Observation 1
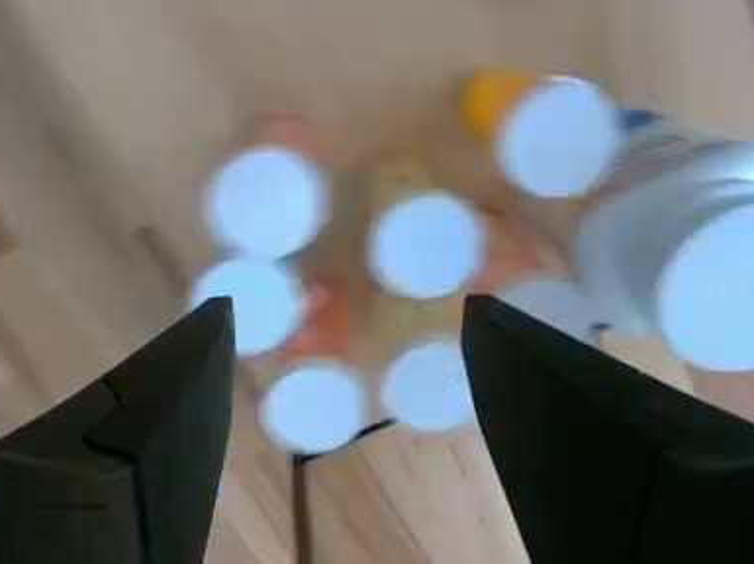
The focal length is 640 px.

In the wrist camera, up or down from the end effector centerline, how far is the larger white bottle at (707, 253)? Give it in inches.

up 0.2

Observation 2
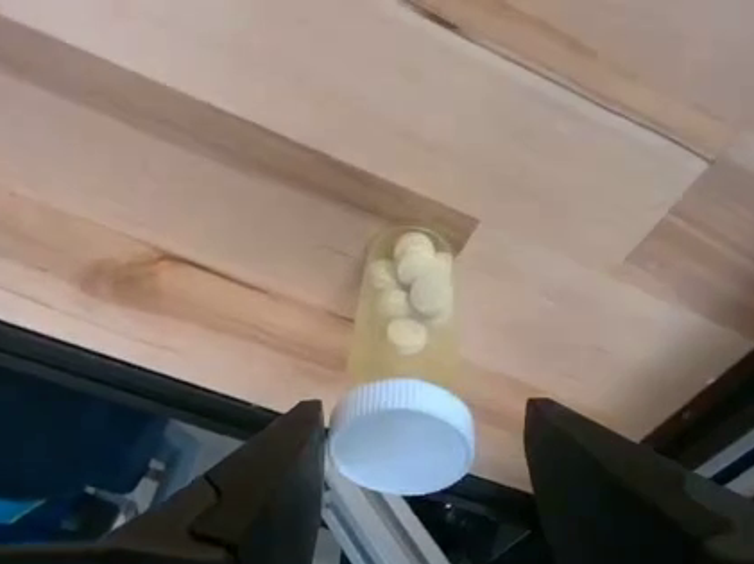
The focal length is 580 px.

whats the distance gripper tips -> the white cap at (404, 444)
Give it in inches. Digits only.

0.4

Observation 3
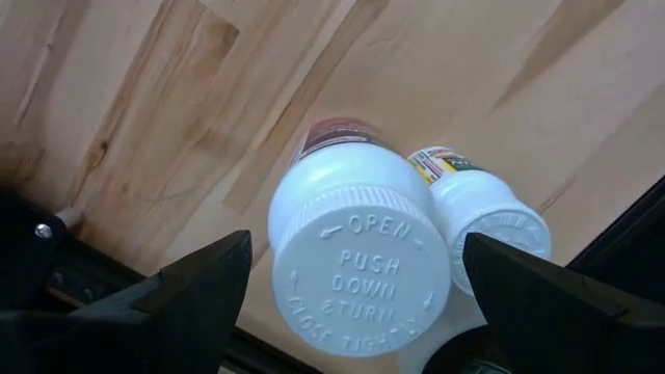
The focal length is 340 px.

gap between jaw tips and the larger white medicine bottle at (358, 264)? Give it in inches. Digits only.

0.6

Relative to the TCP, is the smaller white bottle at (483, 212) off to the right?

Yes

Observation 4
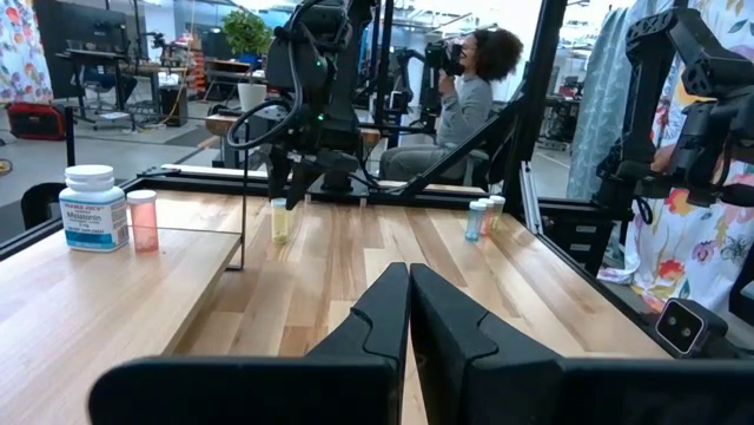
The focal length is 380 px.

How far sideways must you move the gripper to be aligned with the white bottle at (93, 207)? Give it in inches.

left 11.7

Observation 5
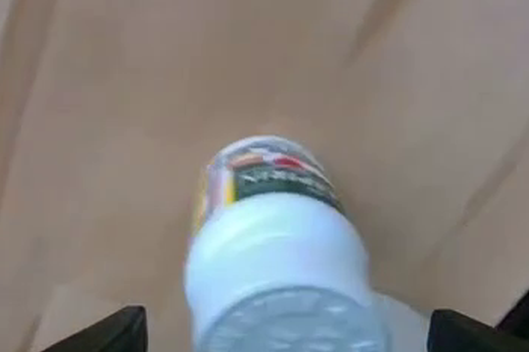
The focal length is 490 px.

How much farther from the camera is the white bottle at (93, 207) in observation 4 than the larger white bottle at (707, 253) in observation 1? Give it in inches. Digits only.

10.1

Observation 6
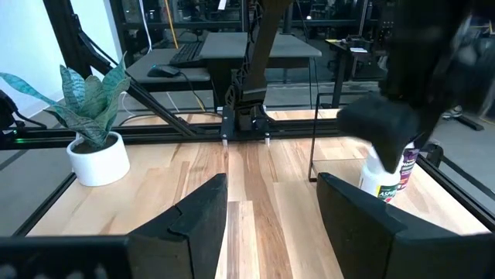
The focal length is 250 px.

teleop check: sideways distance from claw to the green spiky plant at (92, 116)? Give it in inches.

left 11.6

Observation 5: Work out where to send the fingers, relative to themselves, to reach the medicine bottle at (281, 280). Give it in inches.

left 0.1, then up 0.3, then forward 0.5

